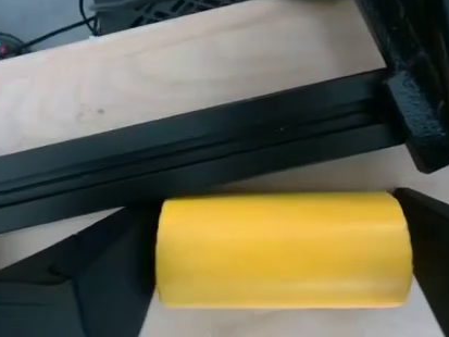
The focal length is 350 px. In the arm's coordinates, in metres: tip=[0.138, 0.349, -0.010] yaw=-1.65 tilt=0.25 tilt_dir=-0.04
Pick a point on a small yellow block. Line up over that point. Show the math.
Small yellow block: at (273, 250)
Spot straight below the gripper: (281, 206)
Offset right in the picture ~ -0.005 m
Offset up in the picture ~ -0.002 m
Picture right, in the arm's axes = (cos(yaw), sin(yaw)) = (cos(-1.65), sin(-1.65)) = (-0.079, -0.997)
Picture up, in the arm's axes = (-sin(yaw), cos(yaw)) = (0.997, -0.079)
Move = offset right * picture right + offset up * picture up = -0.005 * (-0.079, -0.997) + (-0.002) * (0.997, -0.079) = (-0.002, 0.005) m
Goal = tip + move = (0.138, 0.349) + (-0.002, 0.005) = (0.136, 0.354) m
Distance to move = sqrt((-0.002)**2 + 0.005**2) = 0.005 m
Lined up to begin with (within 0.02 m)? 0.005 < 0.02, so yes
